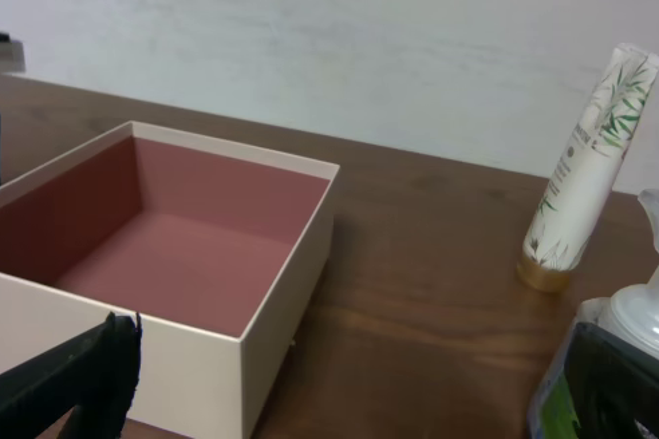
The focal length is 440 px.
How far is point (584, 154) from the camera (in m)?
0.321
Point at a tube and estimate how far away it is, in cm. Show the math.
Pixel: (571, 205)
Endpoints: (534, 288), (639, 49)
Size in pixels = sqrt((639 - 534)^2 + (288 - 49)^2) = 261 px
Actual size: about 20.4 cm
Depth = focal length * actual size / size in pixels = 440 * 20.4 / 261 = 34.4 cm
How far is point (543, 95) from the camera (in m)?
0.535
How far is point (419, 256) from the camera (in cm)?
40.7
